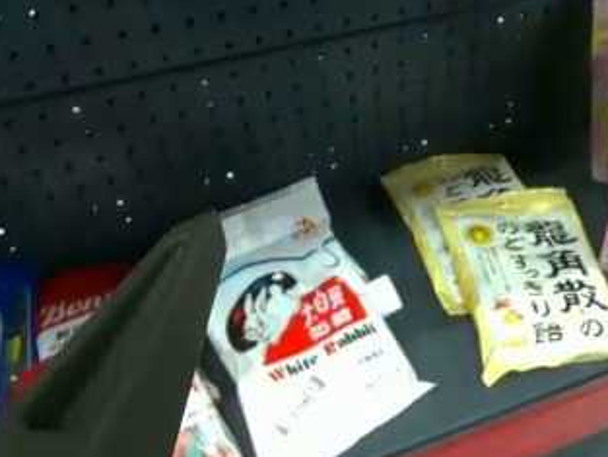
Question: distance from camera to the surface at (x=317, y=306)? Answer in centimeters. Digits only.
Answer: 49.1

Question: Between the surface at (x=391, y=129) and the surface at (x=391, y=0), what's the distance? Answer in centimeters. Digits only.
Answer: 12.3

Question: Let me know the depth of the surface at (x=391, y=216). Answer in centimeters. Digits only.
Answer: 60.9

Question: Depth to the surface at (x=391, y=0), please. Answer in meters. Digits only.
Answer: 0.531

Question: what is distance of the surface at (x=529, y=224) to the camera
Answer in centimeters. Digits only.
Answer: 55.1

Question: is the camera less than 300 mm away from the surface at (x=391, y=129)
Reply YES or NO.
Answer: NO

